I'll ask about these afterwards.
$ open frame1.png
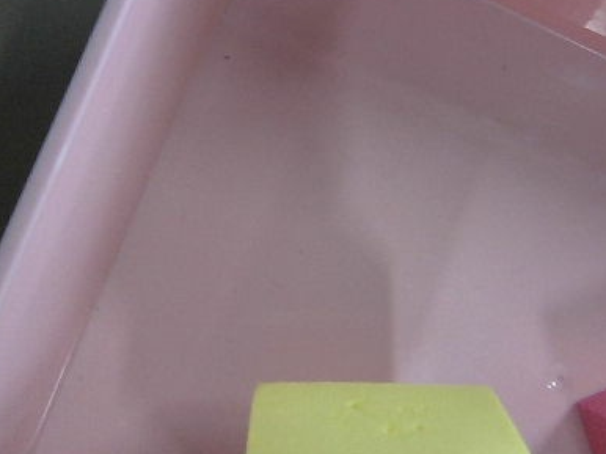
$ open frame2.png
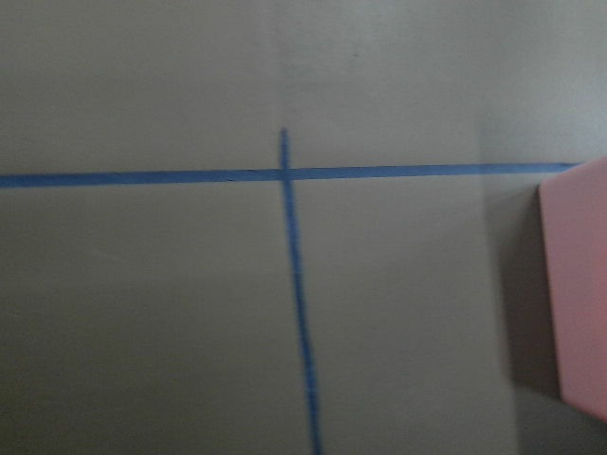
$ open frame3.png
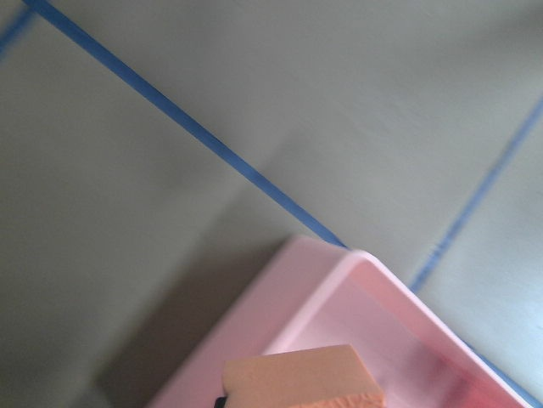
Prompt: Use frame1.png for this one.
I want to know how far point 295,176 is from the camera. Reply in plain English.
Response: It's 23.7 centimetres away.

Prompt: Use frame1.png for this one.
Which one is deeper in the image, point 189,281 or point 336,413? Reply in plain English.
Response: Point 189,281 is the more distant one.

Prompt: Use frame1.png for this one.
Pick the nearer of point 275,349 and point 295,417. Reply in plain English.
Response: Point 295,417 is closest.

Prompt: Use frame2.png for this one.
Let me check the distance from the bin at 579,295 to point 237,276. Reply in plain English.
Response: Around 29.7 centimetres, point to point.

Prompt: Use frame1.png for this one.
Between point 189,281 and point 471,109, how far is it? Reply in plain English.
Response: Best guess: 11.0 centimetres.

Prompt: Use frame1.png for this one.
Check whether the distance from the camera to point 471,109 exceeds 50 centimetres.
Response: no

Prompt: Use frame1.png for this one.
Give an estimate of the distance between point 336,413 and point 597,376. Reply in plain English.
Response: About 12.2 centimetres, straight-line.

